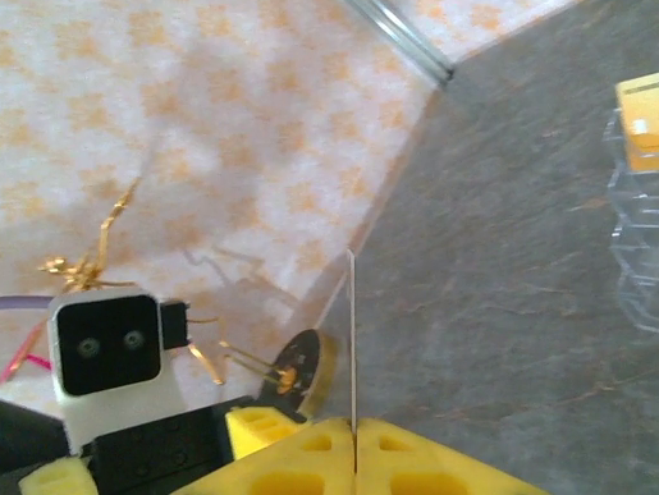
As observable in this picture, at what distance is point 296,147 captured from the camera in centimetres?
79.6

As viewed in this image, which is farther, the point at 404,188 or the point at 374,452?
the point at 404,188

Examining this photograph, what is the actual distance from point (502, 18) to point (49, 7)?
0.61m

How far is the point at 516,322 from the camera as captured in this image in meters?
0.40

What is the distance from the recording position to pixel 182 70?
72.5 centimetres

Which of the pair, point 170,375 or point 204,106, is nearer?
point 170,375

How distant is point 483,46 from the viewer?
773 mm

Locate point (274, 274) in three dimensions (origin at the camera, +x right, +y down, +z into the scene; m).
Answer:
(-0.085, 0.042, 0.791)

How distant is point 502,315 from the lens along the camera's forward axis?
42.3 cm

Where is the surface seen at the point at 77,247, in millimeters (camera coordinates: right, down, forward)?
(-333, 0, 680)

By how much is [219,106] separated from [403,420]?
0.52 m

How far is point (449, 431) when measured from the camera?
40.2 centimetres

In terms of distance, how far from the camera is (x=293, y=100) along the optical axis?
792 mm

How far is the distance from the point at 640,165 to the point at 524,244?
0.543ft

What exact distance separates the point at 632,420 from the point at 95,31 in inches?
29.14

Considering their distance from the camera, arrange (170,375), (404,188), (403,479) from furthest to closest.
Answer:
1. (404,188)
2. (170,375)
3. (403,479)

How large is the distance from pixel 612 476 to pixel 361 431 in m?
0.27

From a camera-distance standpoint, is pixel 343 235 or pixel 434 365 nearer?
pixel 434 365

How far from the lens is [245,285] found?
0.77 meters

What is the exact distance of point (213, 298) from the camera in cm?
75.5

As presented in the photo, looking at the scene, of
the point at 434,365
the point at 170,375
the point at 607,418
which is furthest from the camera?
the point at 434,365

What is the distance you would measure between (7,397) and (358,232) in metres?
0.53

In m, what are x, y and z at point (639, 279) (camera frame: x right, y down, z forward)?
(0.212, 0.022, 0.328)
